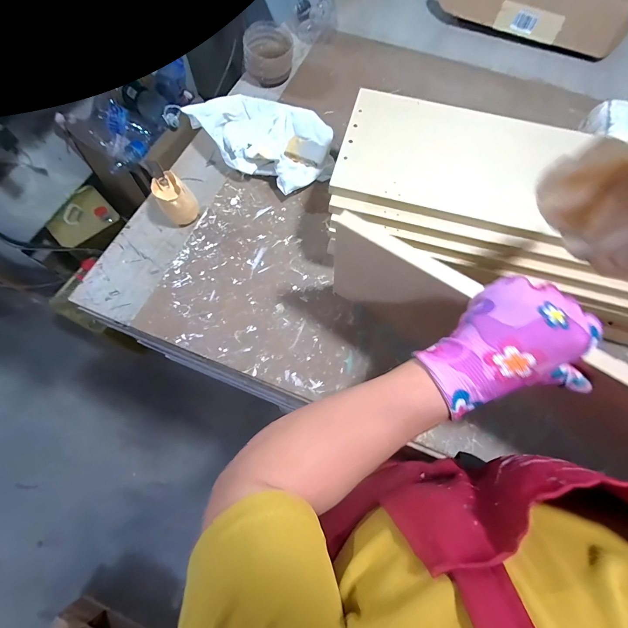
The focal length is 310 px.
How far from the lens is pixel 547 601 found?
5.91 inches

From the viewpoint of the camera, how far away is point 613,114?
52.2 centimetres

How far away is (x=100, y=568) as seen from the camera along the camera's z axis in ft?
3.669

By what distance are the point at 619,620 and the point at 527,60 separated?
3.396ft

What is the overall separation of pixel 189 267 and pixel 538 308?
46.5 centimetres

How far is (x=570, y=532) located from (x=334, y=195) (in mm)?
386

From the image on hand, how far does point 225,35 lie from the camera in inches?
61.59

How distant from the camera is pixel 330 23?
0.749m

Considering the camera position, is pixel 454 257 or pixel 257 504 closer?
pixel 257 504

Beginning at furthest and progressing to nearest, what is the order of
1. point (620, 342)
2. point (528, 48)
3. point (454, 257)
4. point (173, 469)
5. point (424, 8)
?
1. point (173, 469)
2. point (424, 8)
3. point (528, 48)
4. point (620, 342)
5. point (454, 257)

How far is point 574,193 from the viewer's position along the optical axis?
245 millimetres

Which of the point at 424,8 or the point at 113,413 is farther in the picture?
the point at 113,413

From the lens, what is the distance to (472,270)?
0.411 m

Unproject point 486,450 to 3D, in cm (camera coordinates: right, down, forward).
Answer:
(23.0, 18.1, 41.1)

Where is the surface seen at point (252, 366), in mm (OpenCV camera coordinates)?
(-89, 75, 445)

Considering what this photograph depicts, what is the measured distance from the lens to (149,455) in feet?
4.234

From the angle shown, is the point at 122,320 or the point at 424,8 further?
the point at 424,8

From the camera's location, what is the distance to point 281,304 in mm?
482

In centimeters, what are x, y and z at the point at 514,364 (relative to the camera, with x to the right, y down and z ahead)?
(15.5, 3.9, 23.9)

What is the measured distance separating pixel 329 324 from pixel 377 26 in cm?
87.0

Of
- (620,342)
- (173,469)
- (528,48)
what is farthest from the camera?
(173,469)

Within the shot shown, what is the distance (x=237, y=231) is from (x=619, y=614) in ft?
1.817

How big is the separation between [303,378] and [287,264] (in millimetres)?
189
